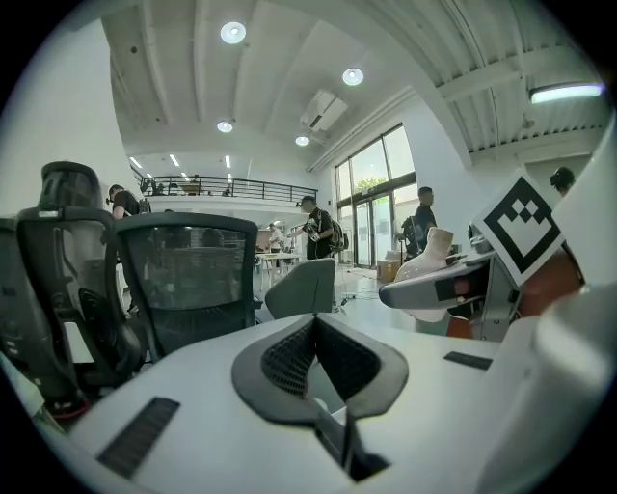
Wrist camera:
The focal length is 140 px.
Operator: Does the bottle near (x=431, y=258) fall at a range of less than 0.07 m from the camera?
Robot: no
Operator: Does the spot at pixel (x=242, y=150) fall at a range of less than 2 m from the camera?
Robot: no
Operator: Does the spot at pixel (x=189, y=171) fall at a range of less than 1.9 m from the camera?
Robot: no
Operator: Does the spot at pixel (x=405, y=201) fall at a range of less than 2 m from the camera?
Robot: no
Operator: Does the spot at pixel (x=383, y=237) fall at a range of less than 8 m from the camera?
Robot: yes
Operator: Does the spot at pixel (x=280, y=154) fall at a range of less than 2 m from the camera?
Robot: no
